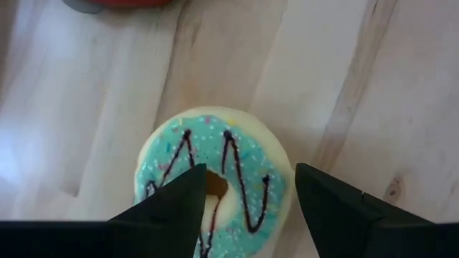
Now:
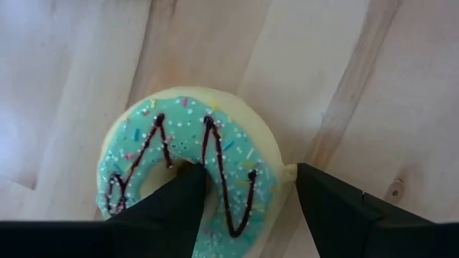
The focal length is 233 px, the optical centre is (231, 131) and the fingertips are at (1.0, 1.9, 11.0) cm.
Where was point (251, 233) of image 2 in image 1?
[266, 229]
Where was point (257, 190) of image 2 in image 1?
[270, 192]
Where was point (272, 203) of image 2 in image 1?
[283, 203]
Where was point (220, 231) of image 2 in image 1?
[240, 228]
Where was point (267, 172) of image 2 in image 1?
[278, 177]
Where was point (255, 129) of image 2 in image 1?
[267, 140]
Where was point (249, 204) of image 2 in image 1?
[264, 204]
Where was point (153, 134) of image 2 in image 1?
[181, 146]
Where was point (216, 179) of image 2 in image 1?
[236, 184]
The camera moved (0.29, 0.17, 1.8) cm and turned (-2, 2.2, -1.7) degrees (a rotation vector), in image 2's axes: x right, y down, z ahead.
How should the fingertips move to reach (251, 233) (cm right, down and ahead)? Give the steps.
Match in image 1: (266, 229)
Lens distortion: small
With the camera's turn undone = (266, 229) rotated by (2, -2.2, 1.7) degrees = (254, 220)
Disparity in y = 220 - 233 = -13 px
Pixels from centre = 220 - 131 = 89 px
Depth = (focal length * move down - pixels from centre * move ahead) / disparity = (233 * 0.17 - 89 * 1.8) / (-13) = (39.61 - 160.2) / (-13) = -120.59 / (-13) = 9.3 cm
Right of the camera = (x - centre x) * depth / focal length = (251 - 231) * 9.3 / 233 = 0.8 cm
Down from the camera = (y - centre y) * depth / focal length = (233 - 131) * 9.3 / 233 = 4.1 cm
From the fingertips = (right, down, depth) - fingertips = (0.8, 4.1, 9.3) - (1.0, 1.9, 11.0) = (-0.2, 2.2, -1.7) cm
Between the fingers? maybe
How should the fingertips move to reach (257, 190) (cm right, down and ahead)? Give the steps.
Match in image 1: (270, 192)
Lens distortion: small
With the camera's turn undone = (270, 192) rotated by (2, -2.2, 1.7) degrees = (259, 184)
Disparity in y = 184 - 190 = -6 px, too small to triangulate
Estimated depth: about 9.0 cm
Right of the camera = (x - centre x) * depth / focal length = (257 - 231) * 9.0 / 233 = 1.0 cm
Down from the camera = (y - centre y) * depth / focal length = (190 - 131) * 9.0 / 233 = 2.3 cm
From the fingertips = (right, down, depth) - fingertips = (1.0, 2.3, 9.0) - (1.0, 1.9, 11.0) = (0.0, 0.4, -2.0) cm
Between the fingers? yes
